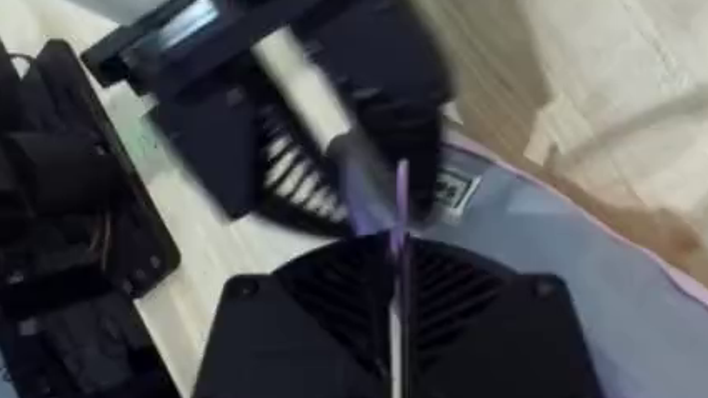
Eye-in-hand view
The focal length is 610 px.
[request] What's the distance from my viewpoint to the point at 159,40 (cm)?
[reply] approx. 20.3 cm
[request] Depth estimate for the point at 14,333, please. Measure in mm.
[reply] approx. 2220 mm
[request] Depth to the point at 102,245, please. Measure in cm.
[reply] approx. 47.4 cm
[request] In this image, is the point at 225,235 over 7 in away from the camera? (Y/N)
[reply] Y
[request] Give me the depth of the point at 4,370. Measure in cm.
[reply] approx. 208.4 cm
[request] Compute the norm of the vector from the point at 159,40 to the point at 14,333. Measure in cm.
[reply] approx. 236.9 cm
